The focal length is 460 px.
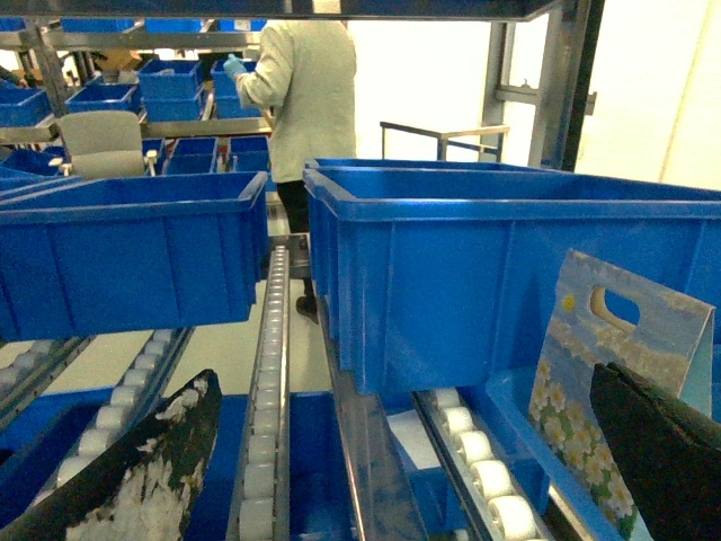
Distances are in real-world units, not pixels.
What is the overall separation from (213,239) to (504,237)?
373 mm

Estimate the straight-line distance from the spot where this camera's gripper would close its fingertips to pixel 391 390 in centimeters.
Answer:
30.7

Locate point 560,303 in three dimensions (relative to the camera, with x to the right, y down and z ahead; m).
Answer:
(0.136, 0.018, 0.328)

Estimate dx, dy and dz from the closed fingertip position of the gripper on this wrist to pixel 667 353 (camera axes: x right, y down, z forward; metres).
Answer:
(0.147, 0.017, 0.139)

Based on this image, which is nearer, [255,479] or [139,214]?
[255,479]

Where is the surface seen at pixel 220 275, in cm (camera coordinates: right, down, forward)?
(-20.0, -0.5, 59.4)

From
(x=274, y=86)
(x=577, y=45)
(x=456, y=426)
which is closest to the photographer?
(x=456, y=426)

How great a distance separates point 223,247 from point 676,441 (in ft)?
1.854

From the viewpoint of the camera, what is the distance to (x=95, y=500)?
6.3 cm

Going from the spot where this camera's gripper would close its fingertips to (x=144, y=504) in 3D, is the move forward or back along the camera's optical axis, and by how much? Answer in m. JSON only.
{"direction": "back", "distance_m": 0.029}

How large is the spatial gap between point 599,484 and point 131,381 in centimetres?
45.2

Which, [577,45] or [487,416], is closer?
[487,416]

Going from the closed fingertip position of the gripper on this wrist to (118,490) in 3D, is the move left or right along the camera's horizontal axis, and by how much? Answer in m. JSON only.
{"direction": "left", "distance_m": 0.046}

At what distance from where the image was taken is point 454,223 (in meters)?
0.352

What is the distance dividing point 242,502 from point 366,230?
21.6 cm

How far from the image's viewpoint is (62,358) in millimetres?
583

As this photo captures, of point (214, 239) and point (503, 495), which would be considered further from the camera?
point (214, 239)

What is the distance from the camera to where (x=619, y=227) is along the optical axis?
1.286 ft

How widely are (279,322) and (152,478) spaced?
0.565 meters

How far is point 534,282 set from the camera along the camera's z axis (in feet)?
1.279

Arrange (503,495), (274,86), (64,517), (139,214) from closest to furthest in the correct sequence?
(64,517), (503,495), (139,214), (274,86)

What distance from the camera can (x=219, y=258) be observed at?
0.585m

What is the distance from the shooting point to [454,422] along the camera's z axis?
39.6 cm

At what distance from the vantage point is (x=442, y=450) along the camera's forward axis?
15.51 inches

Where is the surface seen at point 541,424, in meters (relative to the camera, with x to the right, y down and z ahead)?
(0.129, 0.112, 0.347)

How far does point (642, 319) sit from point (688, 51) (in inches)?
57.64

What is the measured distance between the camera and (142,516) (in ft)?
0.231
